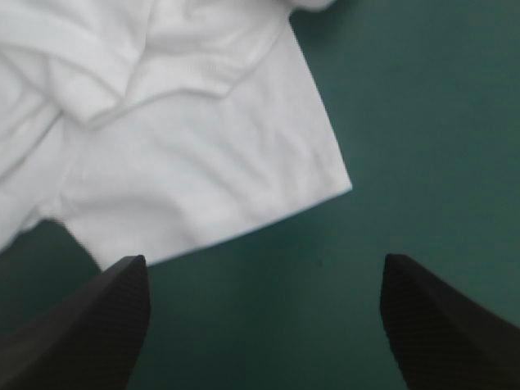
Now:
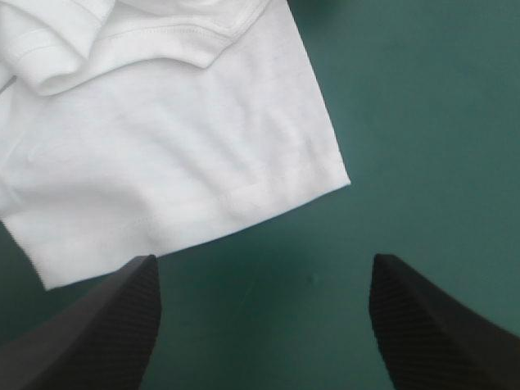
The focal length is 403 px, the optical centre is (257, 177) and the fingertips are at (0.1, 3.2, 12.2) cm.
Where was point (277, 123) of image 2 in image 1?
[288, 140]
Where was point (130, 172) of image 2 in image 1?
[166, 185]
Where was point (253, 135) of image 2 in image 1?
[268, 150]
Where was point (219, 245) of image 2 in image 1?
[242, 240]
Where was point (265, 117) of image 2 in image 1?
[278, 135]
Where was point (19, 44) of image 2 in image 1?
[65, 86]
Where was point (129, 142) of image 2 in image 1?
[163, 161]
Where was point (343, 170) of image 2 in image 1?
[346, 178]
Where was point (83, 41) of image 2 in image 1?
[119, 80]
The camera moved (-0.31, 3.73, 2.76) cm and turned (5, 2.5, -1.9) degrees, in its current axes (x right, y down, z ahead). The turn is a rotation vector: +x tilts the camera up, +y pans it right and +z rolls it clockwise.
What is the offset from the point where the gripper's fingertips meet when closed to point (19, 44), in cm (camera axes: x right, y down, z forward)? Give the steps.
Same point in image 1: (65, 86)
Lens distortion: small
Corrected for the turn = (65, 86) rotated by (-5, -2.5, 1.9) degrees = (49, 114)
Parallax in y = 114 - 44 = 70 px
Pixels from centre = 114 - 177 = -63 px
Depth = (focal length · move down - pixels from centre · move ahead) / parallax = (403 · 3.73 - (-63) · 2.76) / 70 = (1503.19 - (-173.88)) / 70 = 1677.07 / 70 = 24.0 cm
Right of the camera = (x - centre x) · depth / focal length = (19 - 257) · 24.0 / 403 = -14.2 cm
Down from the camera = (y - centre y) · depth / focal length = (44 - 177) · 24.0 / 403 = -7.9 cm
Offset = (right, down, depth) - fingertips = (-14.2, -7.9, 24.0) - (0.1, 3.2, 12.2) = (-14.3, -11.1, 11.8) cm
Between the fingers? no
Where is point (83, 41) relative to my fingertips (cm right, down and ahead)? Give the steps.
Same point in image 1: (119, 80)
Lens distortion: small
Corrected for the turn = (119, 80) rotated by (-5, -2.5, 1.9) degrees = (104, 111)
Parallax in y = 111 - 41 = 70 px
Pixels from centre = 111 - 177 = -66 px
Depth = (focal length · move down - pixels from centre · move ahead) / parallax = (403 · 3.73 - (-66) · 2.76) / 70 = (1503.19 - (-182.16)) / 70 = 1685.35 / 70 = 24.1 cm
Right of the camera = (x - centre x) · depth / focal length = (83 - 257) · 24.1 / 403 = -10.4 cm
Down from the camera = (y - centre y) · depth / focal length = (41 - 177) · 24.1 / 403 = -8.1 cm
Offset = (right, down, depth) - fingertips = (-10.4, -8.1, 24.1) - (0.1, 3.2, 12.2) = (-10.5, -11.3, 11.9) cm
Between the fingers? no
